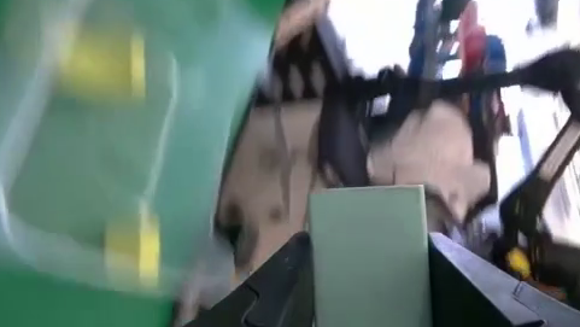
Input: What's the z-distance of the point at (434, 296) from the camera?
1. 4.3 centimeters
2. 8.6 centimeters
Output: 2.
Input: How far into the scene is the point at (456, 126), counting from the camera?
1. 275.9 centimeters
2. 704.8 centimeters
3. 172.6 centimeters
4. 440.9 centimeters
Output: 3.
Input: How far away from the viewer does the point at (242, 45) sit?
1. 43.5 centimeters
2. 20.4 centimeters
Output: 1.
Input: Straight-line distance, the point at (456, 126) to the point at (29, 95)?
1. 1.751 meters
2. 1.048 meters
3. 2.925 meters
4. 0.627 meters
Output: 1.
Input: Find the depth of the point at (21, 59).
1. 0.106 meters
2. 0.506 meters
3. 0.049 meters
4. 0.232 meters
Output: 4.
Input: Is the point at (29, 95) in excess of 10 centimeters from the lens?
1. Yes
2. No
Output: 1.
